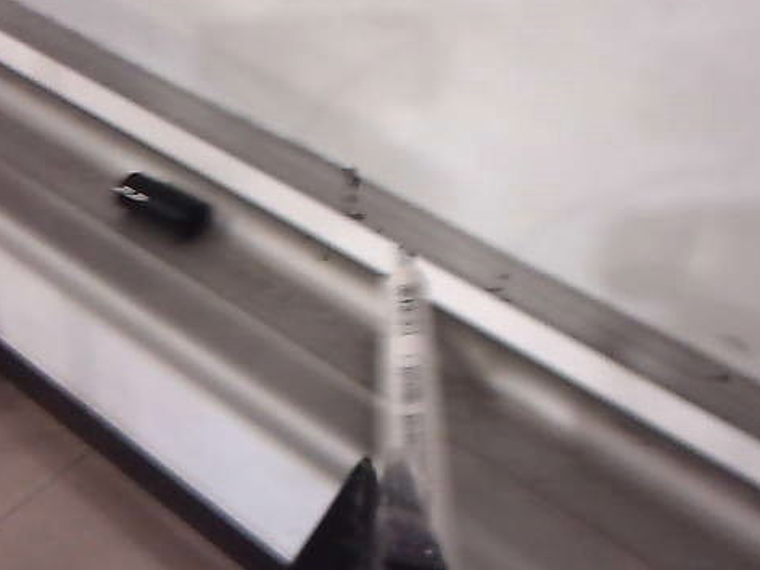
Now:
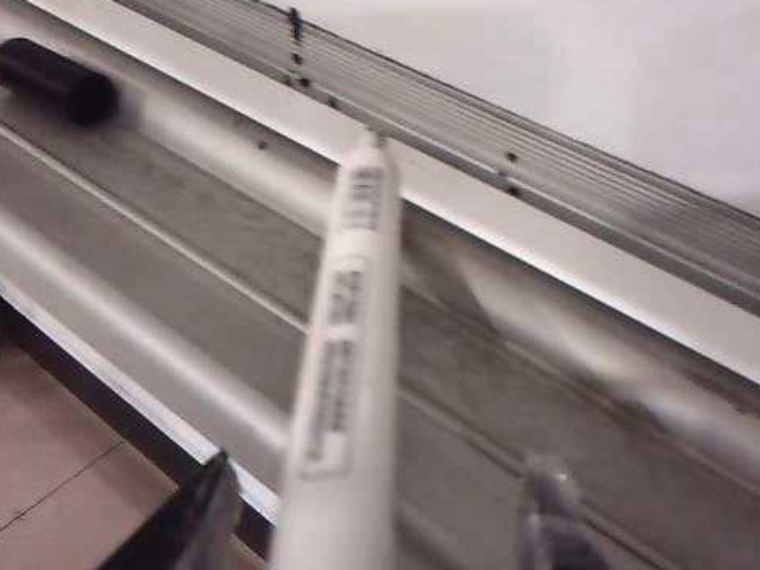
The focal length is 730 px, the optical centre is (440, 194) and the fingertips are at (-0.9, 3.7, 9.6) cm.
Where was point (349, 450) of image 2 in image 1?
[432, 478]
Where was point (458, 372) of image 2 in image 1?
[470, 422]
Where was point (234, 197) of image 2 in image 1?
[306, 296]
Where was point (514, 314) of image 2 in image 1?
[506, 382]
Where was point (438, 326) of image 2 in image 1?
[456, 390]
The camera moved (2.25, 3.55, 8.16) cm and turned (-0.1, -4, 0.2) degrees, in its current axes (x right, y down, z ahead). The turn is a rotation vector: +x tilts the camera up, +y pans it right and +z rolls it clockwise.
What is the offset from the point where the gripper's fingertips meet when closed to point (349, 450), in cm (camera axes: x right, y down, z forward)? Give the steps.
Match in image 1: (432, 478)
Lens distortion: small
Without the rotation = (432, 478) rotated by (0.1, 4, -0.2) degrees = (484, 477)
Disparity in x = 484 - 349 = 135 px
Pixels from centre = 484 - 440 = 44 px
Depth = (focal length * move right - pixels from centre * move ahead) / disparity = (730 * 2.25 - 44 * 8.16) / 135 = (1642.5 - 359.04) / 135 = 1283.46 / 135 = 9.5 cm
Right of the camera = (x - centre x) * depth / focal length = (349 - 440) * 9.5 / 730 = -1.2 cm
Down from the camera = (y - centre y) * depth / focal length = (450 - 194) * 9.5 / 730 = 3.3 cm
From the fingertips = (right, down, depth) - fingertips = (-1.2, 3.3, 9.5) - (-0.9, 3.7, 9.6) = (-0.3, -0.4, -0.1) cm
Would closing now pinch that exact spot? yes
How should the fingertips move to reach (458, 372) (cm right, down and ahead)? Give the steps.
Match in image 1: (470, 422)
Lens distortion: small
Without the rotation = (470, 422) rotated by (0.1, 4, -0.2) degrees = (522, 422)
Disparity in x = 522 - 458 = 64 px
Pixels from centre = 522 - 440 = 82 px
Depth = (focal length * move right - pixels from centre * move ahead) / disparity = (730 * 2.25 - 82 * 8.16) / 64 = (1642.5 - 669.12) / 64 = 973.38 / 64 = 15.2 cm
Right of the camera = (x - centre x) * depth / focal length = (458 - 440) * 15.2 / 730 = 0.4 cm
Down from the camera = (y - centre y) * depth / focal length = (372 - 194) * 15.2 / 730 = 3.7 cm
From the fingertips = (right, down, depth) - fingertips = (0.4, 3.7, 15.2) - (-0.9, 3.7, 9.6) = (1.3, 0.0, 5.6) cm
Would closing now pinch that exact spot? no
